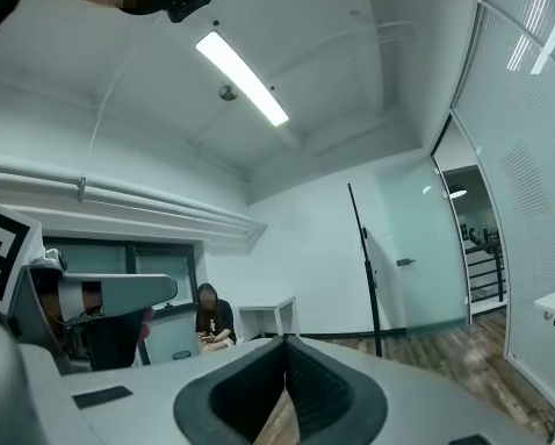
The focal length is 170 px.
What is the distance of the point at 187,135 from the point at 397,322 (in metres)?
4.260

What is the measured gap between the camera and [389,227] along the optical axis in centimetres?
220.3

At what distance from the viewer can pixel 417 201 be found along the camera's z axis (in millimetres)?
2046

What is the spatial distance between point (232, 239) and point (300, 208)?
52.30 inches

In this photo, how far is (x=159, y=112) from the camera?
6.826 ft

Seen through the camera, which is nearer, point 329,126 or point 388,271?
point 388,271

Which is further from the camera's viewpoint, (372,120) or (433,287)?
(372,120)

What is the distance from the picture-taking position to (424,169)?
205.2 centimetres

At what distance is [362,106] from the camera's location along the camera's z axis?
263.2 centimetres

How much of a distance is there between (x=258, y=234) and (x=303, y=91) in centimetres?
250.8

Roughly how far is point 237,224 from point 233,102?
1861mm

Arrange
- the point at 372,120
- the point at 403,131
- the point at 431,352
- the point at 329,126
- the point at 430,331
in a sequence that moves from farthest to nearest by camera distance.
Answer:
the point at 329,126
the point at 372,120
the point at 403,131
the point at 430,331
the point at 431,352

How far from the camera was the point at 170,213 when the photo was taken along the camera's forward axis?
1929 mm

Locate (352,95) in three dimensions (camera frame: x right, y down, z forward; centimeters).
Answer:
(116.2, -207.1, 244.3)

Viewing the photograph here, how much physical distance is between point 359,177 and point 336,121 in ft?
3.964

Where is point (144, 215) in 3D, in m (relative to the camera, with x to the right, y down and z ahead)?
(-1.612, -0.132, 1.871)

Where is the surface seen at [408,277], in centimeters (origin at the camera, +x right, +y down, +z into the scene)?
(176.8, 68.4, 194.4)

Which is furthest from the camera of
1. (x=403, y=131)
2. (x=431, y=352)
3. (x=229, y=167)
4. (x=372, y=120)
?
(x=229, y=167)

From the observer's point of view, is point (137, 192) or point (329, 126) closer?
point (137, 192)

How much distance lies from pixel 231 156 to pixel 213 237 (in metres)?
1.625

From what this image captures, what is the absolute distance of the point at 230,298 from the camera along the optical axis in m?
2.636

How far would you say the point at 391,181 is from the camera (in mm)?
2284

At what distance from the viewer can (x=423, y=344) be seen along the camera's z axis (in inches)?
55.39
